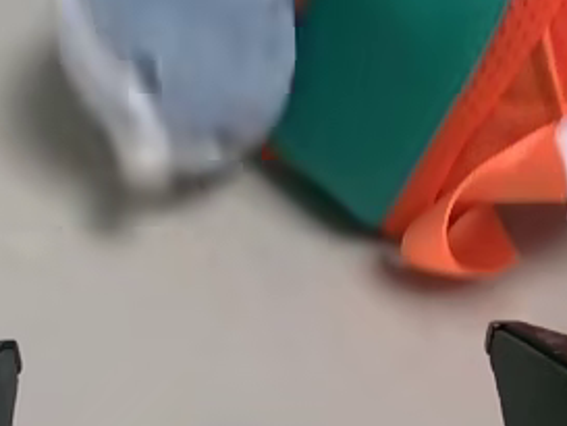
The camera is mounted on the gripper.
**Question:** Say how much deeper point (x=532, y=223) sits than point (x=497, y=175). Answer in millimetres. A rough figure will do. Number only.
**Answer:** 64

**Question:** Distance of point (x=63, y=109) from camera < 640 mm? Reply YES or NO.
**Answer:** YES

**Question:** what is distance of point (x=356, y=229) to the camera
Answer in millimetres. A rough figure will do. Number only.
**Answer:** 293

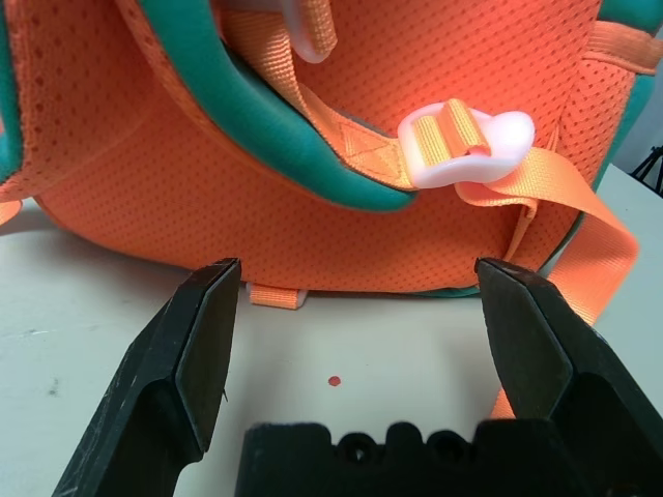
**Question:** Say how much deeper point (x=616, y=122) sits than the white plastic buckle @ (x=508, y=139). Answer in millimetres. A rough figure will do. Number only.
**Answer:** 28

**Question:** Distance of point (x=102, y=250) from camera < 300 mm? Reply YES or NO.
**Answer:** YES

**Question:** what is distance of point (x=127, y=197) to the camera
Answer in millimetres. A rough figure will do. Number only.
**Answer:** 162

